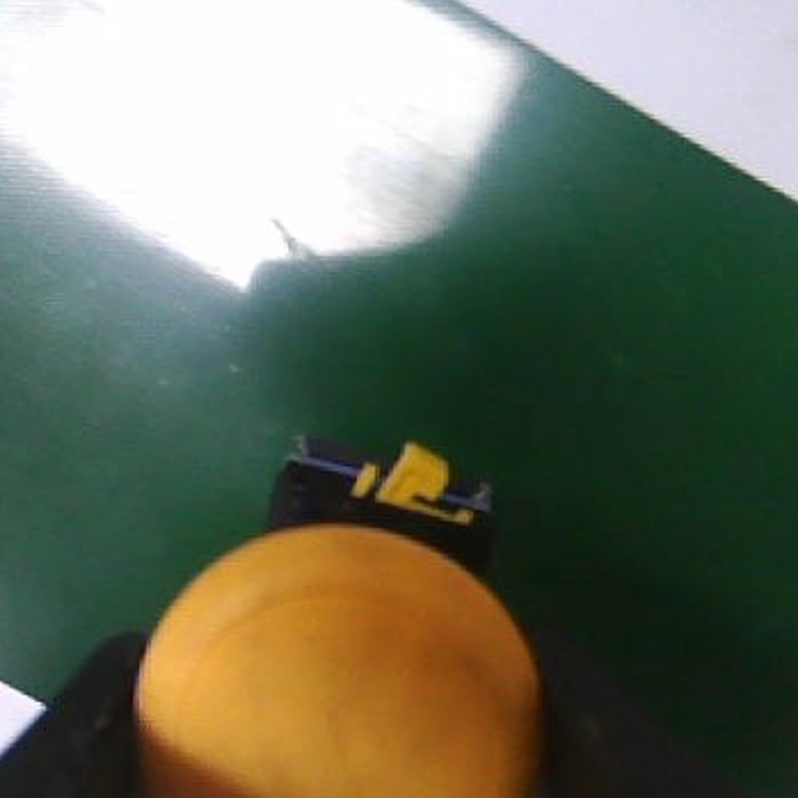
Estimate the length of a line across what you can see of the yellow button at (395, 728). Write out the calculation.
Physical size ≈ 3.4 cm
Endpoints: (140, 728), (538, 728)
Size in pixels = 538 − 140 = 398 px
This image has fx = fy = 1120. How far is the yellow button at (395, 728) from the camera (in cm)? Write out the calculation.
Distance = focal length × physical size ÷ size in pixels = 1120 × 3.4 ÷ 398 = 9.6 cm
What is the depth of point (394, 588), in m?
0.098
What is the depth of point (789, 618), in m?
0.207
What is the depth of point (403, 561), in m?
0.101
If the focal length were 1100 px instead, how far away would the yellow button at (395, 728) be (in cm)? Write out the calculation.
Distance = focal length × physical size ÷ size in pixels = 1100 × 3.4 ÷ 398 = 9.4 cm
